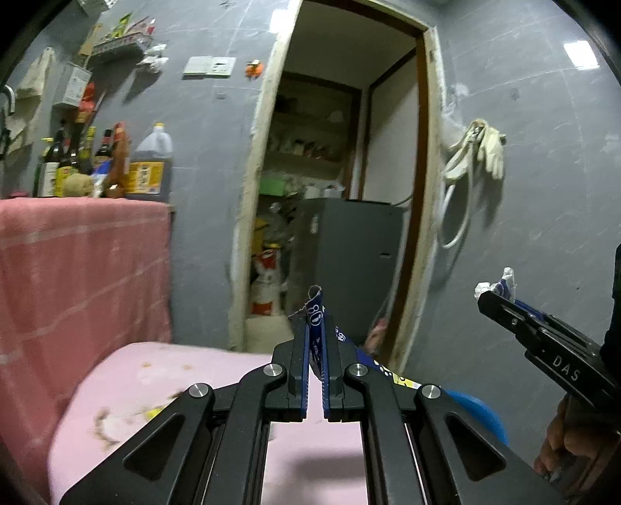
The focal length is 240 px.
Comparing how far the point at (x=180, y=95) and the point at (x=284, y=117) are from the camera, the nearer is the point at (x=180, y=95).
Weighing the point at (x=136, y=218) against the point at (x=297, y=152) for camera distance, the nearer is the point at (x=136, y=218).
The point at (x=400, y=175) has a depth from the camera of 4.5 feet.
